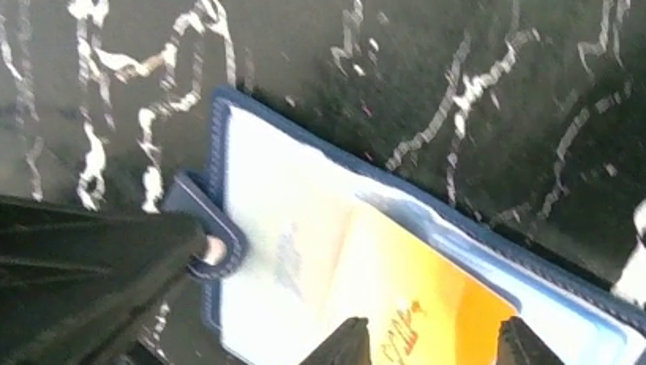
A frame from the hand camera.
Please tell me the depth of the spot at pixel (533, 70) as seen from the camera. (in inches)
6.2

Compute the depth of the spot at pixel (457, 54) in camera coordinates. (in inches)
6.7

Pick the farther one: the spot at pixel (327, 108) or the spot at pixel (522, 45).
spot at pixel (327, 108)

